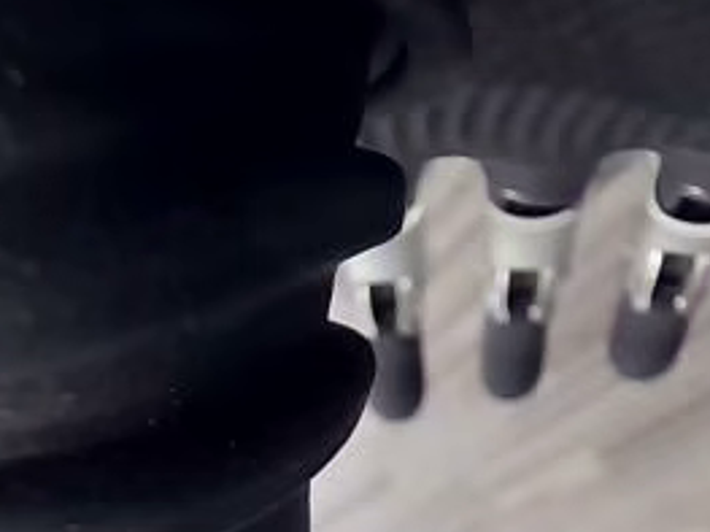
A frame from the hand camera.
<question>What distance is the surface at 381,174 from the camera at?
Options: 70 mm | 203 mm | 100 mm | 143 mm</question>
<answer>70 mm</answer>
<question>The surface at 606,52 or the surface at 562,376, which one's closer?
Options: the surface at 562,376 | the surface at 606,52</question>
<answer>the surface at 606,52</answer>
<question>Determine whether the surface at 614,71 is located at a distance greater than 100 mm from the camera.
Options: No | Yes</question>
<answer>No</answer>
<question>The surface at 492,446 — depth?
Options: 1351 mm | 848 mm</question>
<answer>848 mm</answer>
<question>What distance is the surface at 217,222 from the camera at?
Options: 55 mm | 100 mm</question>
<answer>55 mm</answer>
